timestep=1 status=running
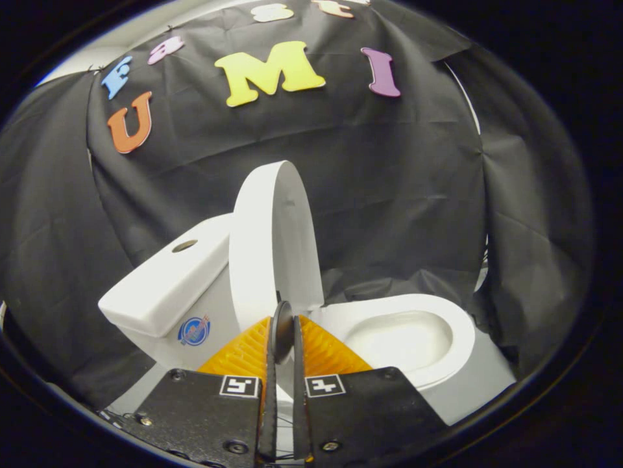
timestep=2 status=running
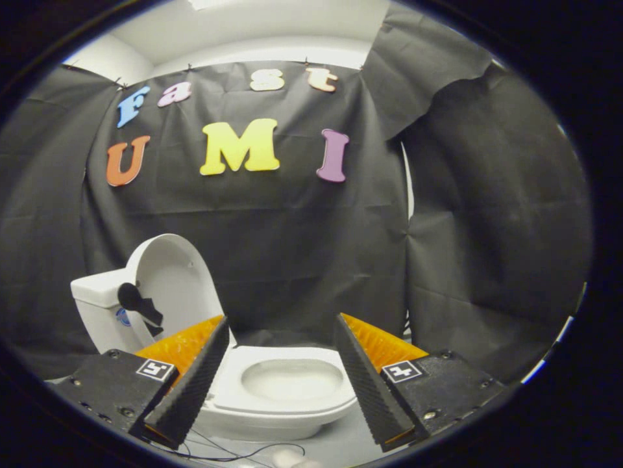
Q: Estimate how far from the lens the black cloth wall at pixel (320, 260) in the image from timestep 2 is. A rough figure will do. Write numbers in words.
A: One thousand one hundred twenty-two millimetres.
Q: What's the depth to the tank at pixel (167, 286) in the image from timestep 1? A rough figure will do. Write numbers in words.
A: One hundred sixty-eight millimetres.
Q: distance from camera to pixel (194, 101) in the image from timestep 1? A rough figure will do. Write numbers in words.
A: Six hundred fifty-six millimetres.
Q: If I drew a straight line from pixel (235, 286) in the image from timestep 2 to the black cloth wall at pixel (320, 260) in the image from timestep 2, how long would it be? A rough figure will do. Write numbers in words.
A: Four hundred ninety-one millimetres.
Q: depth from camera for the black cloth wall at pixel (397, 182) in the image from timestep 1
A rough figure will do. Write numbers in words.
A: Nine hundred fifteen millimetres.
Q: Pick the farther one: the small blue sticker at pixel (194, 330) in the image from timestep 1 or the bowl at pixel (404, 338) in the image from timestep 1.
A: The bowl.
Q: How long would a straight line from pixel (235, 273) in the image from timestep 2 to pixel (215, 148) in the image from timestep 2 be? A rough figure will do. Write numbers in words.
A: Seven hundred eighty-eight millimetres.
